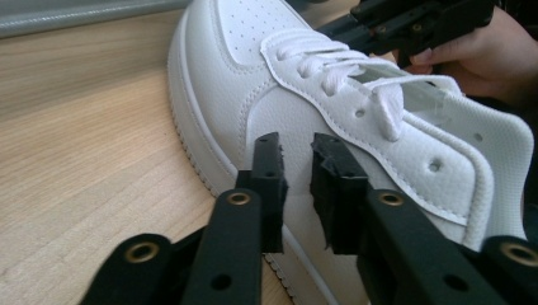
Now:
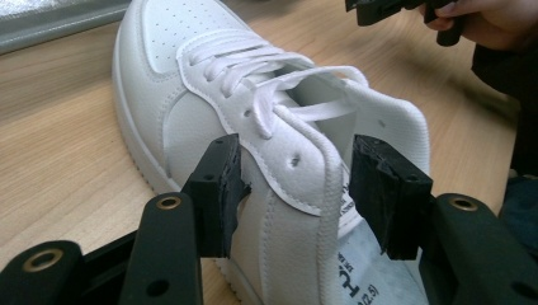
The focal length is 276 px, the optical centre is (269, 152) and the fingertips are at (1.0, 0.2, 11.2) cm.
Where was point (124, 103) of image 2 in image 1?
[192, 93]
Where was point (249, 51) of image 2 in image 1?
[333, 52]
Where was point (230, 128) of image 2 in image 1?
[338, 128]
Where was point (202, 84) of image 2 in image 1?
[296, 80]
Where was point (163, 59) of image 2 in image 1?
[243, 51]
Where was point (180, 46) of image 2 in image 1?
[263, 40]
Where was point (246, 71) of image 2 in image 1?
[348, 71]
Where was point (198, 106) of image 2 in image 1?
[291, 102]
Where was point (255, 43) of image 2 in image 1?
[338, 46]
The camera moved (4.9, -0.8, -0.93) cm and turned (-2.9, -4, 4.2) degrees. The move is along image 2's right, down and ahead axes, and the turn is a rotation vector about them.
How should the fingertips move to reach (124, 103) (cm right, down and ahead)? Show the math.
Match in image 1: (192, 93)
Lens distortion: small
Corrected for the turn = (192, 93) rotated by (2.9, 4, -4.2) degrees = (207, 84)
Parallax in x = 207 - 124 = 83 px
Pixels from centre = 207 - 269 = -62 px
Depth = (focal length * move right - pixels from centre * move ahead) / parallax = (276 * 4.9 - (-62) * (-0.93)) / 83 = (1352.4 - 57.66) / 83 = 1294.74 / 83 = 15.6 cm
Right of the camera = (x - centre x) * depth / focal length = (124 - 269) * 15.6 / 276 = -8.2 cm
Down from the camera = (y - centre y) * depth / focal length = (103 - 152) * 15.6 / 276 = -2.8 cm
From the fingertips = (right, down, depth) - fingertips = (-8.2, -2.8, 15.6) - (1.0, 0.2, 11.2) = (-9.2, -3.0, 4.4) cm
Between the fingers? no
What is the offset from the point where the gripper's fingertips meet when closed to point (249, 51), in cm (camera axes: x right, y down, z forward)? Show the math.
Match in image 1: (333, 52)
Lens distortion: small
Corrected for the turn = (333, 52) rotated by (2.9, 4, -4.2) degrees = (347, 29)
Parallax in x = 347 - 249 = 98 px
Pixels from centre = 347 - 269 = 78 px
Depth = (focal length * move right - pixels from centre * move ahead) / parallax = (276 * 4.9 - 78 * (-0.93)) / 98 = (1352.4 - (-72.54)) / 98 = 1424.94 / 98 = 14.5 cm
Right of the camera = (x - centre x) * depth / focal length = (249 - 269) * 14.5 / 276 = -1.1 cm
Down from the camera = (y - centre y) * depth / focal length = (51 - 152) * 14.5 / 276 = -5.3 cm
From the fingertips = (right, down, depth) - fingertips = (-1.1, -5.3, 14.5) - (1.0, 0.2, 11.2) = (-2.1, -5.5, 3.3) cm
Between the fingers? no
